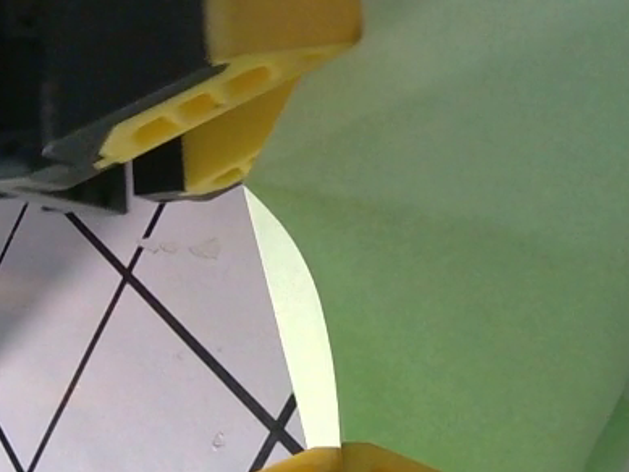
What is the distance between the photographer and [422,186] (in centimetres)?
15.5

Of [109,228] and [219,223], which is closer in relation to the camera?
[219,223]

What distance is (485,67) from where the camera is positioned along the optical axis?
0.526 ft

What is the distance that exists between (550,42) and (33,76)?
119 mm

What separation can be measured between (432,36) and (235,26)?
0.222ft

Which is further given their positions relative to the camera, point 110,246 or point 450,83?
point 110,246

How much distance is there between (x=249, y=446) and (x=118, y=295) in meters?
0.093

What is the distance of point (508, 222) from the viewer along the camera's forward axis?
149 millimetres

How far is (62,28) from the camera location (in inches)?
4.75

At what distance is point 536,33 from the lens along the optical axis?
15.8 centimetres

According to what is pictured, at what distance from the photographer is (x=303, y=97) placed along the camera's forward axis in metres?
0.166

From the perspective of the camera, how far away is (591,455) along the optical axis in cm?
13.7

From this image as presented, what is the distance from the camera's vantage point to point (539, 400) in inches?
5.49

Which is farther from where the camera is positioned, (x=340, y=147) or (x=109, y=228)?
(x=109, y=228)

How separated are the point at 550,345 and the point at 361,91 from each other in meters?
0.078

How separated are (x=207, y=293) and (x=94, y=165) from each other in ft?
0.317

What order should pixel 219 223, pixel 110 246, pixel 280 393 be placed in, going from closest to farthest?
pixel 280 393 → pixel 219 223 → pixel 110 246

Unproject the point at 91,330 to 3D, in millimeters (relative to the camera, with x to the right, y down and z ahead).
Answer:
(-92, 39, 263)

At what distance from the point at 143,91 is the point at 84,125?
0.042 feet

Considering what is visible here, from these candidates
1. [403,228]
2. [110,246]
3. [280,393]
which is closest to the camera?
[403,228]

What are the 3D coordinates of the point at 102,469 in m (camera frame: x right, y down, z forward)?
(-0.079, 0.088, 0.239)

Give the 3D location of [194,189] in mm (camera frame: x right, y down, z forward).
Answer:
(-35, -13, 186)

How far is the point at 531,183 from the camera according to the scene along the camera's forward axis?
14.9 cm
